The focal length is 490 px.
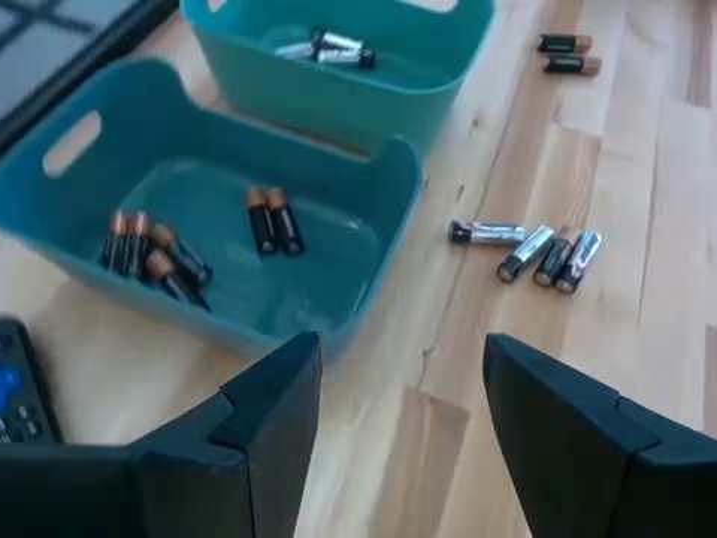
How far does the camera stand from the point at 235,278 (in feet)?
1.009

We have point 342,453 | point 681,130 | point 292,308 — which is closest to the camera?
point 342,453

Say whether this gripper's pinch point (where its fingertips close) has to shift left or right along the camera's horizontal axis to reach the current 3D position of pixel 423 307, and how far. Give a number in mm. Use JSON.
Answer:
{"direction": "right", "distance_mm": 30}

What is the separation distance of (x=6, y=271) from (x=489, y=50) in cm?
42.6

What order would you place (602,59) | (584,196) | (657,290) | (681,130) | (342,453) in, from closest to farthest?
(342,453) < (657,290) < (584,196) < (681,130) < (602,59)

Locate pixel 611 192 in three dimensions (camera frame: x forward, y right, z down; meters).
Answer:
(0.368, 0.194, -0.059)

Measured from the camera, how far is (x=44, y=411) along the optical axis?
243 millimetres

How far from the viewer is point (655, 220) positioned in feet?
1.167

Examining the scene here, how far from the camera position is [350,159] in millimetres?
302

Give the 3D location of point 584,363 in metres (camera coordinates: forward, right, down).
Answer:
(0.294, 0.139, 0.058)

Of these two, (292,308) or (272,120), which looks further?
(272,120)

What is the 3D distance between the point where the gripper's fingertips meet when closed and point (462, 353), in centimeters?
19.4

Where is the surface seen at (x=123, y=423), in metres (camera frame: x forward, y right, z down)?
(0.261, -0.128, 0.084)

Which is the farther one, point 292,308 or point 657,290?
point 657,290

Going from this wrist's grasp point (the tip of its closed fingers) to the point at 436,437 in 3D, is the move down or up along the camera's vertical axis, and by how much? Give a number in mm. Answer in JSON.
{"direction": "down", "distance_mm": 73}

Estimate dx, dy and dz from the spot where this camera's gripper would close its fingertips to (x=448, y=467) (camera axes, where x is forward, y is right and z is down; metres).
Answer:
(0.150, 0.038, 0.087)

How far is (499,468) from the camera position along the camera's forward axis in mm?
260

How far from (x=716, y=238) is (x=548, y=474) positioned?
0.362m

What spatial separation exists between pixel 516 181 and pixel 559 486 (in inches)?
12.73

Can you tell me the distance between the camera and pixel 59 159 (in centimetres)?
31.6

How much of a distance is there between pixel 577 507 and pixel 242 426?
49 millimetres

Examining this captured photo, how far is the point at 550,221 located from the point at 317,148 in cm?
17.6

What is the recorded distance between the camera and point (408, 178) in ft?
0.898

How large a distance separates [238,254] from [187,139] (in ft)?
0.306

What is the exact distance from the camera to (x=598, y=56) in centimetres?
45.5

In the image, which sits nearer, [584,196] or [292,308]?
[292,308]

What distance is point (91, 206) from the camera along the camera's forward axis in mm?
305
